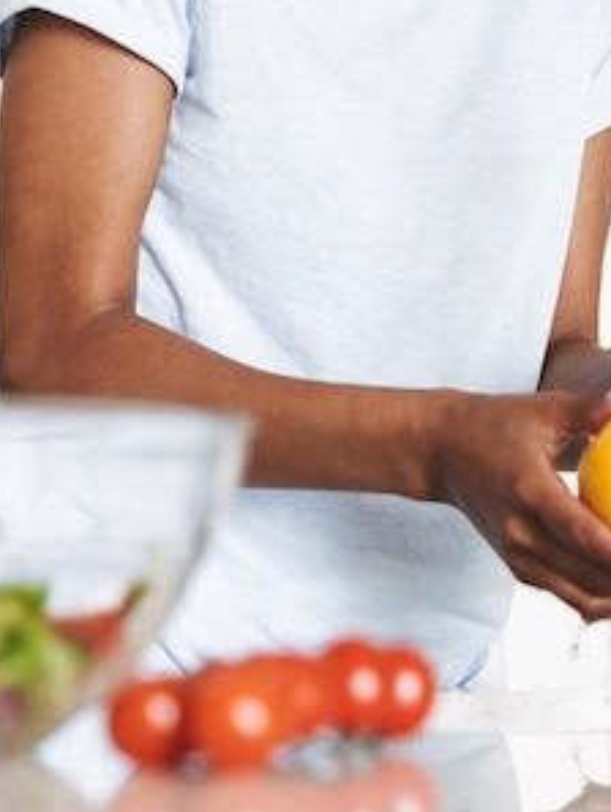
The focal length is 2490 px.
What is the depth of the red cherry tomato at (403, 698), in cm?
98.4
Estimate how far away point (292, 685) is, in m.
0.94
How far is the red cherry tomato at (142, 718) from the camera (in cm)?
91.3
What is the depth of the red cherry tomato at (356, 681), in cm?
96.7
